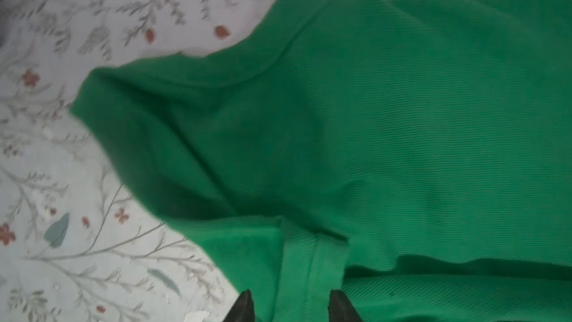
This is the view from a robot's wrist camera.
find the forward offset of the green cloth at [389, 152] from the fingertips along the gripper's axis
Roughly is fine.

3in

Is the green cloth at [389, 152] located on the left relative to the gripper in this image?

no

